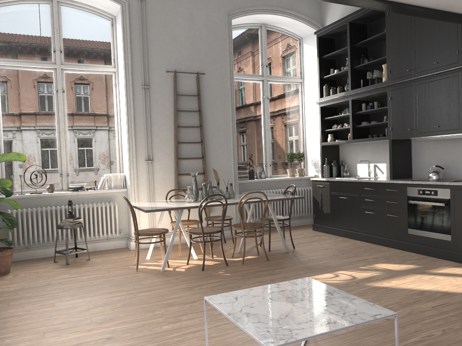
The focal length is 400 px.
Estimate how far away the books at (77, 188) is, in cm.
615.6
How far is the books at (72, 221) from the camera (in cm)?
562.3
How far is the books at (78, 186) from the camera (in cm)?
614.6
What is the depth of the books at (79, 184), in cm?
617.2
